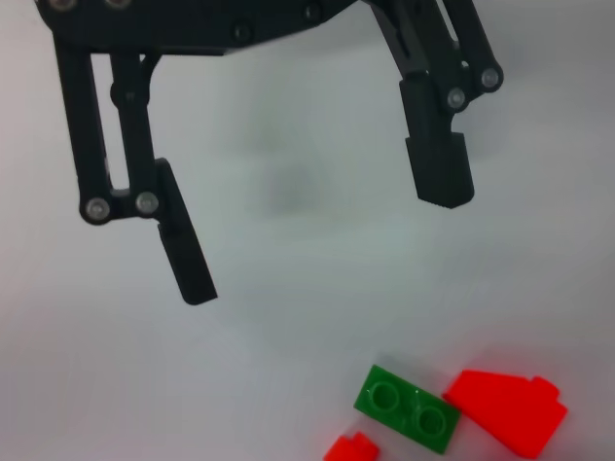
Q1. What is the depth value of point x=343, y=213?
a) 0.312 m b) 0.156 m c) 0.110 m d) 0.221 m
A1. d

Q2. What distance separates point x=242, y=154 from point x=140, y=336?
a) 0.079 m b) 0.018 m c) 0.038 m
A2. a

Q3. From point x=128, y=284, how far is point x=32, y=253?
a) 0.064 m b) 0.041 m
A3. b

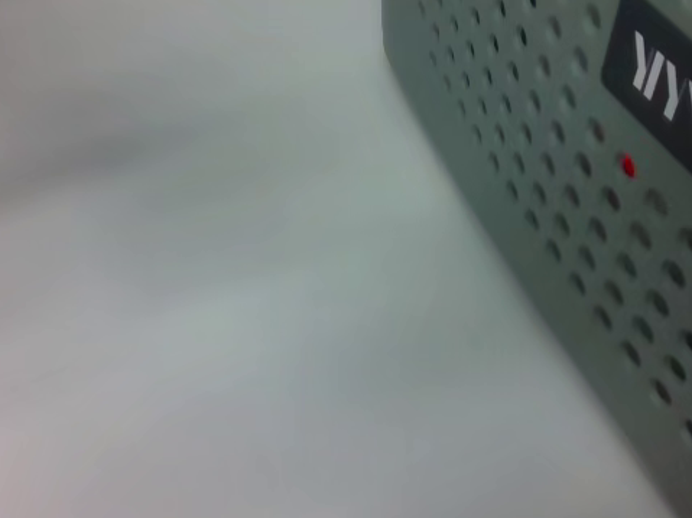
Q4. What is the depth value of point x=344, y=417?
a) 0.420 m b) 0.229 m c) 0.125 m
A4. b

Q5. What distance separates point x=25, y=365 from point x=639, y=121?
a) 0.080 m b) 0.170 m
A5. b

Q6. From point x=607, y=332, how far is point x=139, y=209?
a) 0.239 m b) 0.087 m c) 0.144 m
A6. c

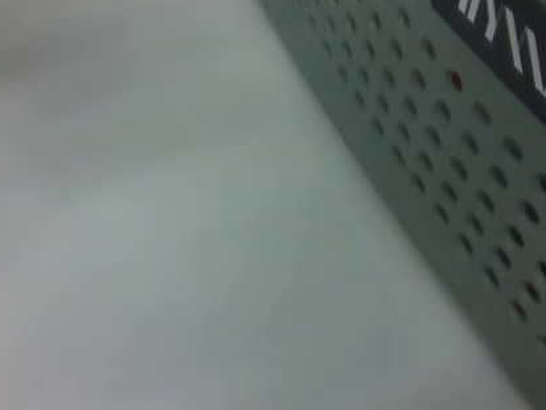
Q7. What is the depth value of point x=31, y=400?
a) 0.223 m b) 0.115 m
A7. a

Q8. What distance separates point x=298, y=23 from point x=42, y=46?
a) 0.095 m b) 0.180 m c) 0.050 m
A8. a

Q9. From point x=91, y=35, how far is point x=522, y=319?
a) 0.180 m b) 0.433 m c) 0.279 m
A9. a

